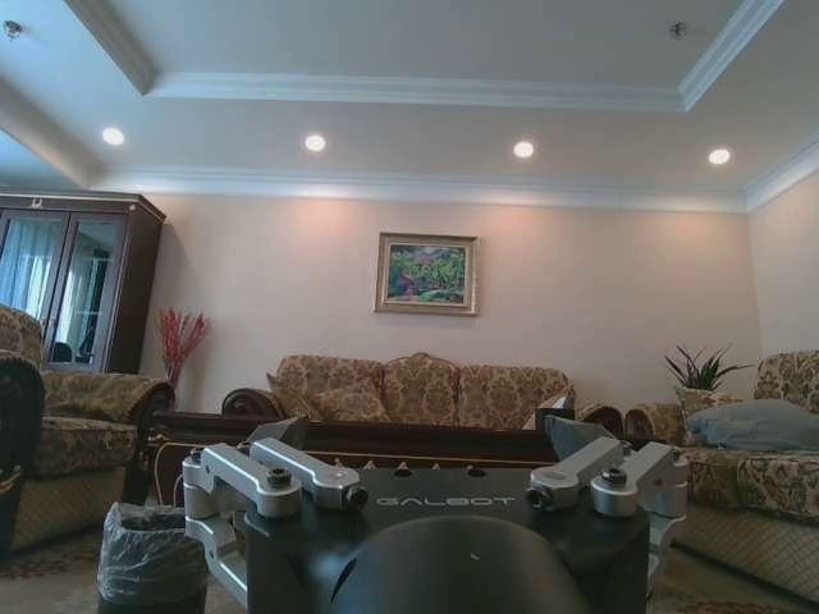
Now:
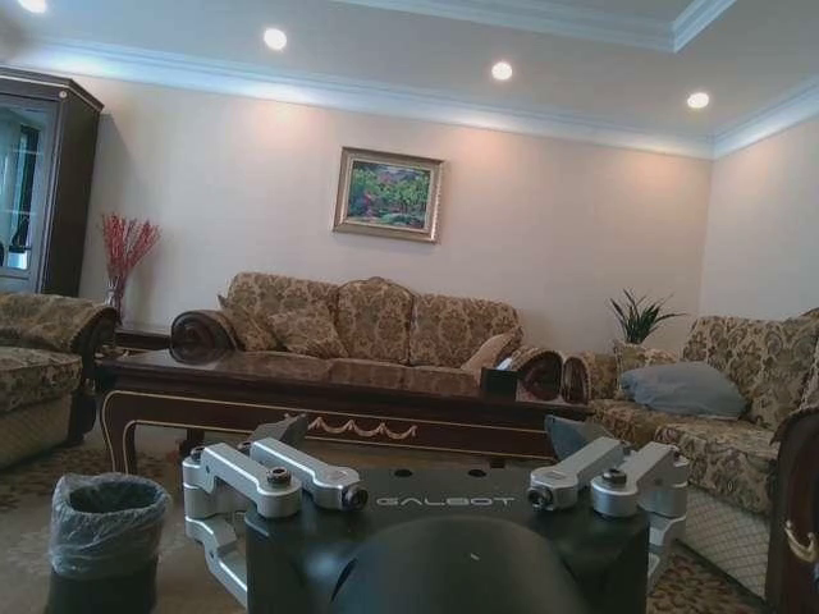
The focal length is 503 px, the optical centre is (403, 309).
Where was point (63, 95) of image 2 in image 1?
[132, 208]
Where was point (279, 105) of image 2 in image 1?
[320, 202]
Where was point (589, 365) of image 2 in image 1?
[651, 414]
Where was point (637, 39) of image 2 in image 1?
[648, 104]
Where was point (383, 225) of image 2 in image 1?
[423, 303]
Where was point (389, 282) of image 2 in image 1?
[433, 356]
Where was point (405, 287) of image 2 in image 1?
[449, 360]
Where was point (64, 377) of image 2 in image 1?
[120, 444]
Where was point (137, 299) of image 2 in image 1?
[190, 389]
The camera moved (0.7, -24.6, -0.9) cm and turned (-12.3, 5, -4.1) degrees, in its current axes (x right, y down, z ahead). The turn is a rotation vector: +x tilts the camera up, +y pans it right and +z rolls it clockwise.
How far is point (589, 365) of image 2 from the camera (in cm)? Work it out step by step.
Match in image 1: (651, 414)
Lens distortion: small
With the camera's turn undone = (651, 414) rotated by (12.3, -5, 4.1) degrees = (590, 318)
Disparity in y = 318 − 365 = -47 px
Pixels from centre = 318 − 309 = 9 px
Depth = (focal length × move down − pixels from centre × move ahead) ÷ disparity = (503 × (-24.6) − 9 × (-0.9)) ÷ (-47) = (-12373.8 − (-8.1)) ÷ (-47) = -12365.7 ÷ (-47) = 263.1 cm
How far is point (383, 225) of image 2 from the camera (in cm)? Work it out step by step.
Match in image 1: (423, 303)
Lens distortion: small
With the camera's turn undone = (423, 303) rotated by (12.3, -5, 4.1) degrees = (383, 193)
Disparity in y = 193 − 225 = -32 px
Pixels from centre = 193 − 309 = -116 px
Depth = (focal length × move down − pixels from centre × move ahead) ÷ disparity = (503 × (-24.6) − (-116) × (-0.9)) ÷ (-32) = (-12373.8 − 104.4) ÷ (-32) = -12478.2 ÷ (-32) = 389.9 cm
